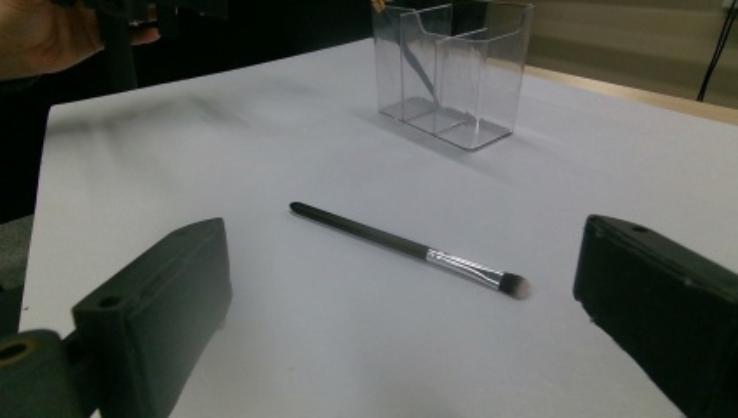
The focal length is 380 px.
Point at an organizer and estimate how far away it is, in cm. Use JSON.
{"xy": [449, 46], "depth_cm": 27.7}
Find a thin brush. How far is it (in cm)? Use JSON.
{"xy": [505, 283], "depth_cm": 18.6}
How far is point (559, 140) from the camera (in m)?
0.310
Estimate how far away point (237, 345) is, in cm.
17.2
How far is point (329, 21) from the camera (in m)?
1.024
